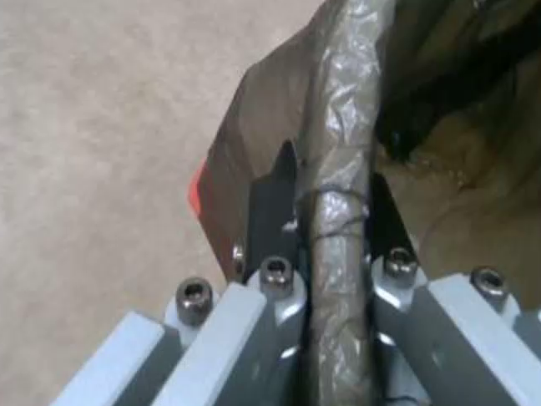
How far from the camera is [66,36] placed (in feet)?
1.70

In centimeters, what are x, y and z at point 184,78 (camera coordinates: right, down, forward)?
(-11.9, -12.9, 55.6)

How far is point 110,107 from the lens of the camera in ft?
1.63

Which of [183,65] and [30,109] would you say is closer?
[30,109]

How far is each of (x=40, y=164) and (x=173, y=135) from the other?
0.15 metres

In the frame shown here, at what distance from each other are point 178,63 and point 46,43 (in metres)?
0.17

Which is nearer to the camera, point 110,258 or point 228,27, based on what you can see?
point 110,258

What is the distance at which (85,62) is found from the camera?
512 mm

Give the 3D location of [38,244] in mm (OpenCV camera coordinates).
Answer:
(-235, 31, 412)

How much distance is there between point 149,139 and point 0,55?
0.625 feet

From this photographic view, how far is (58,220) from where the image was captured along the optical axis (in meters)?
0.43

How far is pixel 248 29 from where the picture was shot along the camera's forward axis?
65.0 cm

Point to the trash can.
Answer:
[346, 88]

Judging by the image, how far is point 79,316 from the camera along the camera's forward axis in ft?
1.33

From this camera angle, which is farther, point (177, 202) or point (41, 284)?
point (177, 202)

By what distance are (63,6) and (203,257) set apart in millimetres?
329

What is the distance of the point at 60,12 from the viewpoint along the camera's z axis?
0.53m

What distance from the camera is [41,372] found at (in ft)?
1.25
